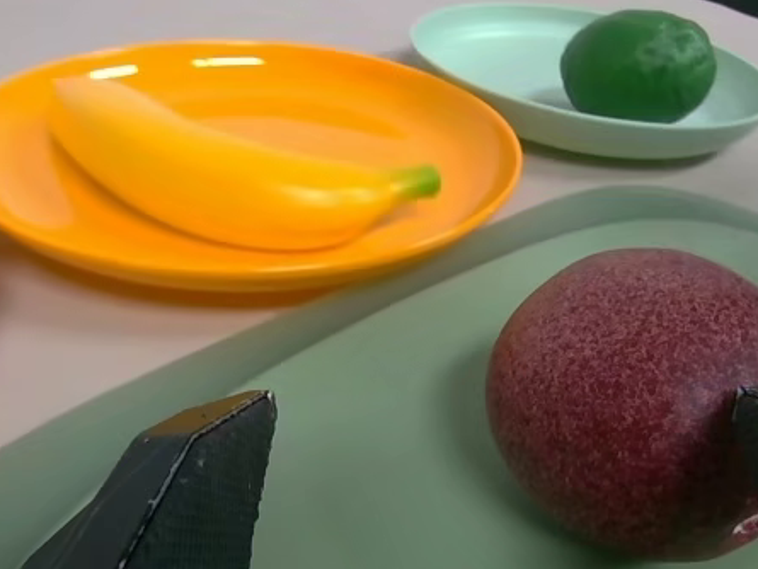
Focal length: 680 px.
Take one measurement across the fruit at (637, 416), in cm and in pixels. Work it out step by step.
Actual size ~ 5.9 cm
Opposite edges: (588, 538), (702, 257)
Size in the image = sqrt((702 - 588)**2 + (538 - 257)**2) = 303 px
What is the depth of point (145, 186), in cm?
21.9
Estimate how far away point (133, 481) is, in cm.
6.9
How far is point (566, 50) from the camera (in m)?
0.33
